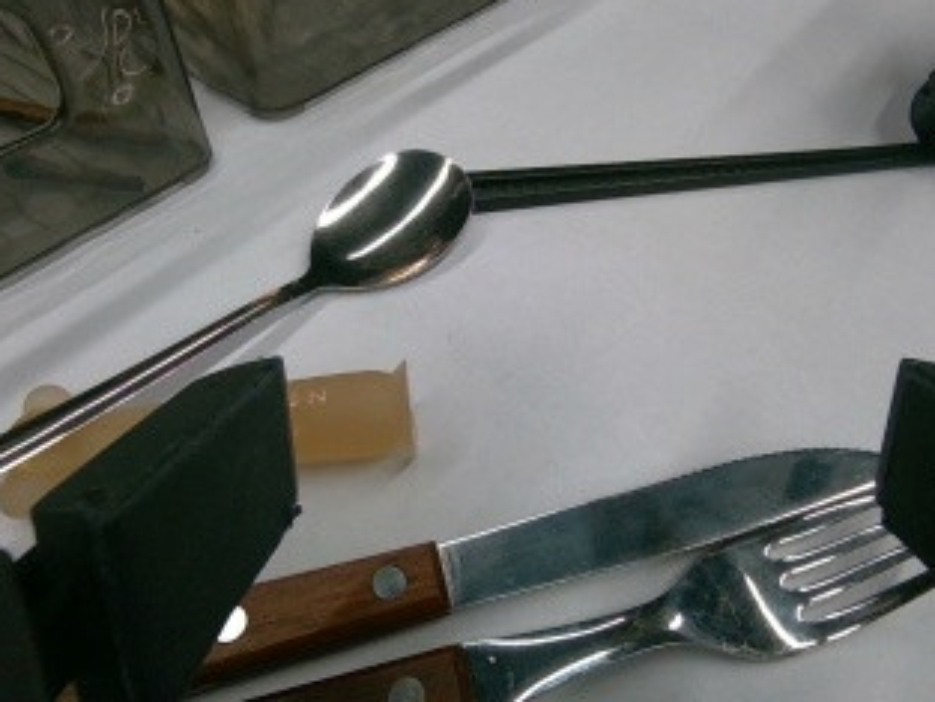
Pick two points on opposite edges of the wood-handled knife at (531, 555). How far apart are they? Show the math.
Physical size ≈ 1.3 cm
Endpoints: (522, 521), (539, 585)
Size in pixels = √((539 − 522)² + (585 − 521)²) = 66 px
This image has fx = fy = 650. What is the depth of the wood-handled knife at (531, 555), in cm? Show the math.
Distance from the camera = focal length × physical size ÷ size in pixels = 650 × 1.3 ÷ 66 = 12.8 cm
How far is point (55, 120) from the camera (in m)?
0.153
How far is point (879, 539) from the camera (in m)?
0.135
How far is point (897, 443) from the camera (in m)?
0.082
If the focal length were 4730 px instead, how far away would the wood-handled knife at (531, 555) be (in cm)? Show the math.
Distance from the camera = focal length × physical size ÷ size in pixels = 4730 × 1.3 ÷ 66 = 93.2 cm
